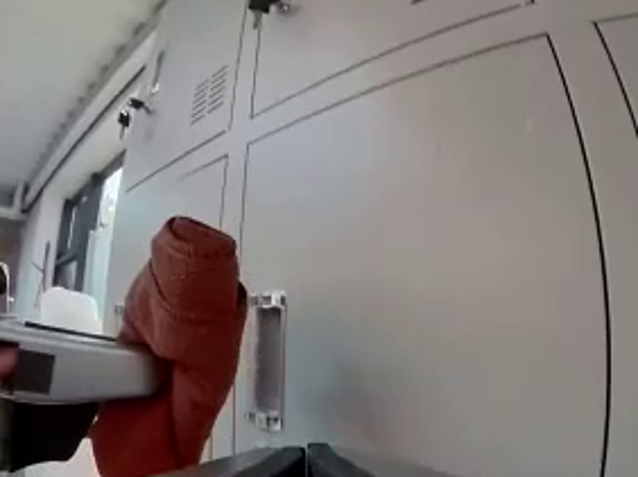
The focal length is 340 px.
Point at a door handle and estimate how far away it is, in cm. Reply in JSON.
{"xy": [268, 360], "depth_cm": 26.1}
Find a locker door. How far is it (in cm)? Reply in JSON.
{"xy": [444, 288], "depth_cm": 18.6}
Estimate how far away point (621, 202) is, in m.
0.13
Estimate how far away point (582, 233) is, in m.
0.14
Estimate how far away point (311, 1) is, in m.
0.29
